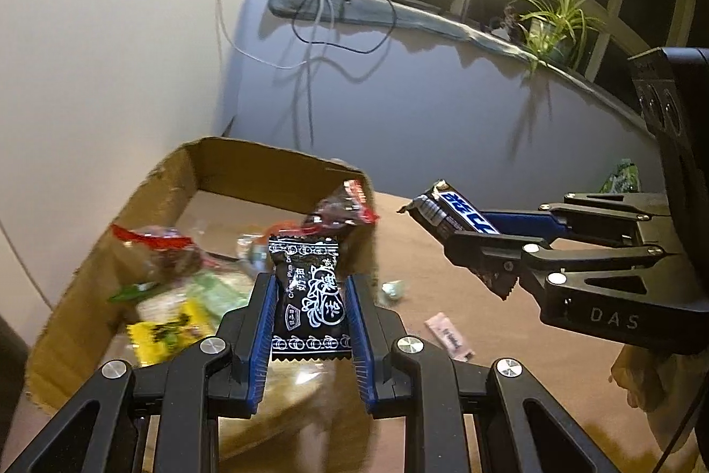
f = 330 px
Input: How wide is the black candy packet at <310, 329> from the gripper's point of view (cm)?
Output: 2.3 centimetres
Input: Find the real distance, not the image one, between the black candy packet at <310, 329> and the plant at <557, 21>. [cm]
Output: 88.8 centimetres
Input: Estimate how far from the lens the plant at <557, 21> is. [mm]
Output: 556 millimetres
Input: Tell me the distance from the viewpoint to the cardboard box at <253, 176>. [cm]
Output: 30.7 centimetres
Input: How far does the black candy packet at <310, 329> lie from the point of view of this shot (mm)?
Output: 112 millimetres
